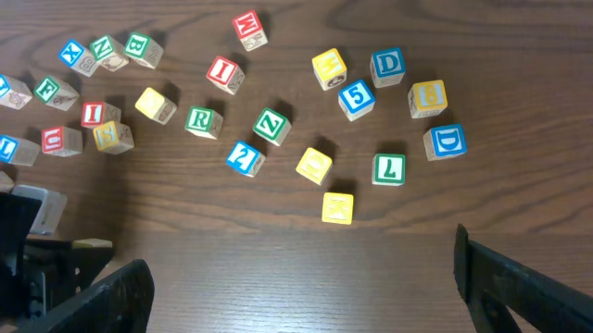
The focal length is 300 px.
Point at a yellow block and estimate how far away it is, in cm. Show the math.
Location: (338, 203)
Edge pixels: (336, 222), (339, 193)
Span in the image = √((339 − 336)² + (222 − 193)²) = 29 px
Actual span ≈ 3.0 cm
Distance from the camera = focal length × actual span ÷ span in the image = 300 × 3.0 ÷ 29 = 31.0 cm
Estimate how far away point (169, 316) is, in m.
0.353
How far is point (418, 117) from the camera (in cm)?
34.1
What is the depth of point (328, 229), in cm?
33.9
